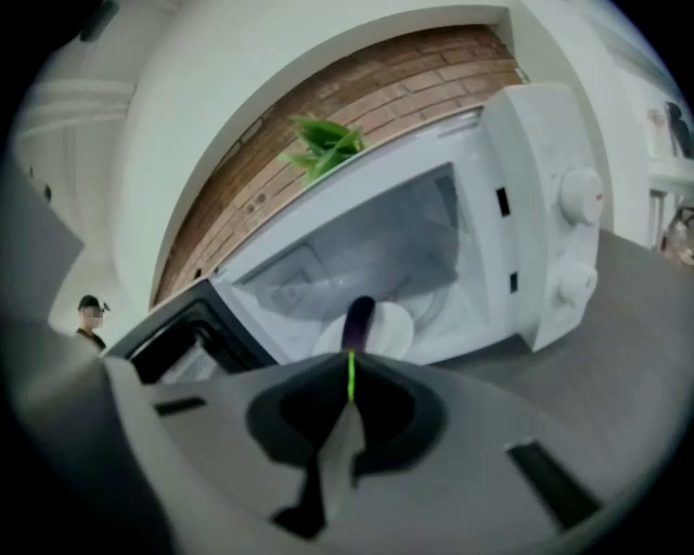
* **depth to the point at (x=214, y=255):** 0.69 meters
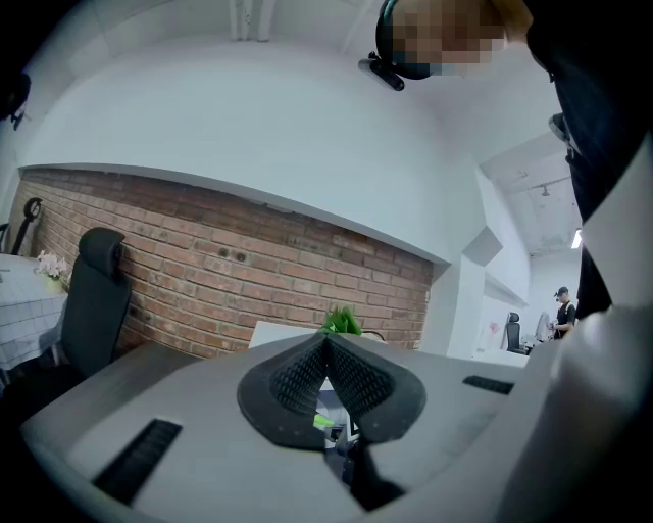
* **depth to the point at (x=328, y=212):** 0.54 meters
